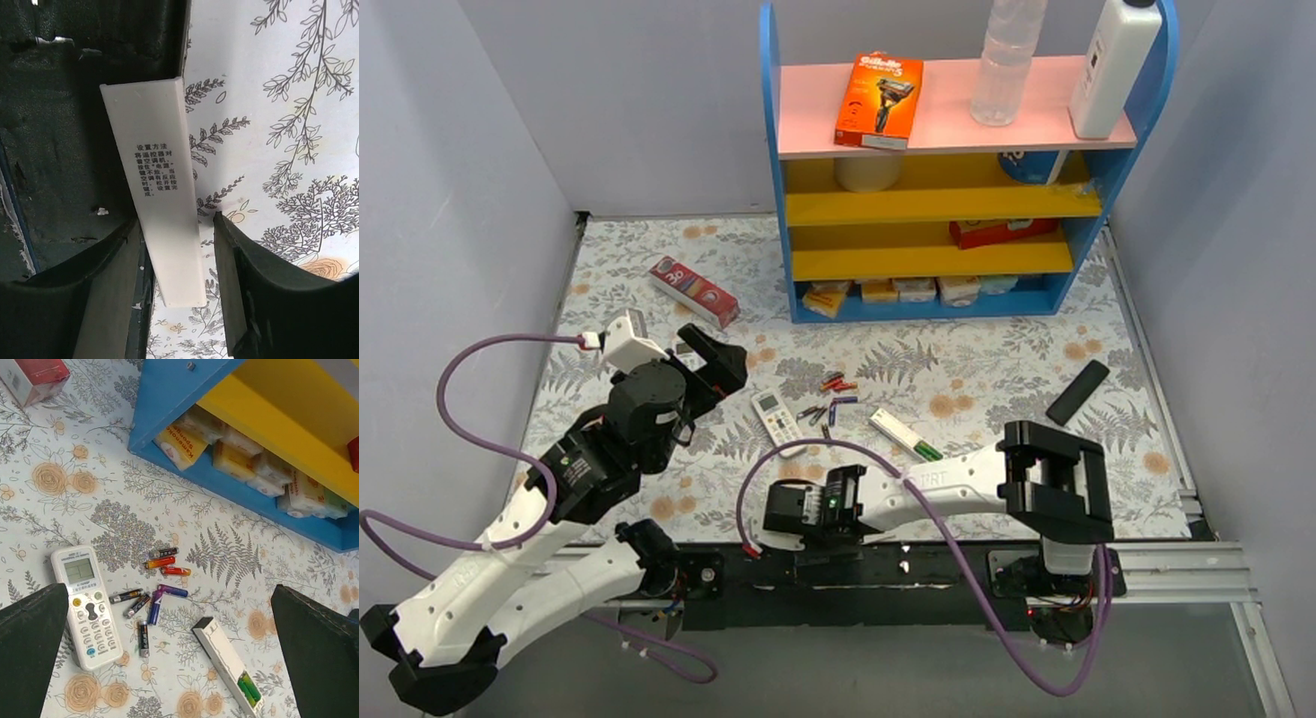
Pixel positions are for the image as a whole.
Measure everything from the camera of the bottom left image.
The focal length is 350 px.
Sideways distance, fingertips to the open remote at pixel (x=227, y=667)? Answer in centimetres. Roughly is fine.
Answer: right by 7
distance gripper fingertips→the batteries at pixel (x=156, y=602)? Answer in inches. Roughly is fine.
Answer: 12
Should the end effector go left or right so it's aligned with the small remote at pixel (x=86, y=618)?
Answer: left
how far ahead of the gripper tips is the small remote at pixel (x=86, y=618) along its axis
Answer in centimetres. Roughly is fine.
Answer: 10
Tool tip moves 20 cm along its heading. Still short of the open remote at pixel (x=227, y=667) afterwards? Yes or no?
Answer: no
